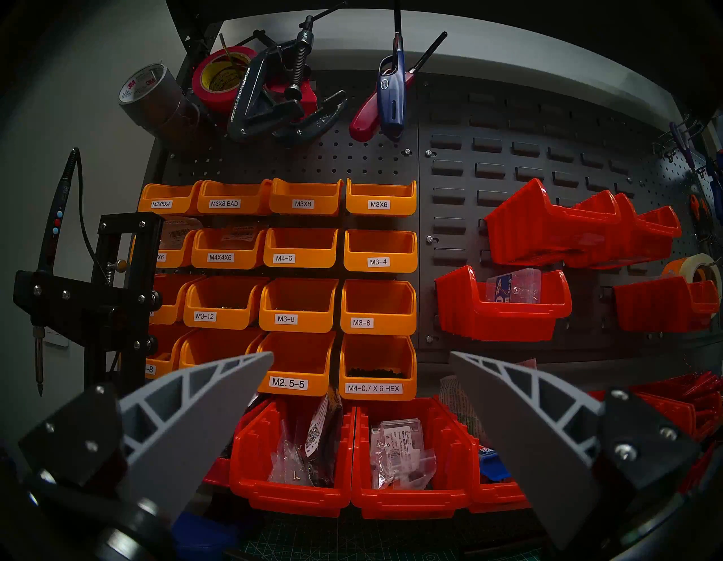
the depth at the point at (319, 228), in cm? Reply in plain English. The point at (319, 228) sits 42 cm from the camera.
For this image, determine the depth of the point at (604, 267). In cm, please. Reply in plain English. From the viewpoint of this photo, the point at (604, 267) is 38 cm away.
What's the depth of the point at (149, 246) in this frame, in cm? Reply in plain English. The point at (149, 246) lies at roughly 29 cm from the camera.
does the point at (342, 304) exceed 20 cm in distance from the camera Yep
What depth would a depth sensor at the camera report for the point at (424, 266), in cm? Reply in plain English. Measured from the camera, the point at (424, 266) is 42 cm away.
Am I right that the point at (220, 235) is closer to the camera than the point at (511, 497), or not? Nope
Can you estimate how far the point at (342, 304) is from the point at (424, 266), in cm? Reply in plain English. distance from the point at (424, 266) to the point at (342, 304) is roughly 16 cm
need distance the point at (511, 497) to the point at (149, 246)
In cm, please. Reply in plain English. Taking depth into account, the point at (511, 497) and the point at (149, 246) are 44 cm apart.
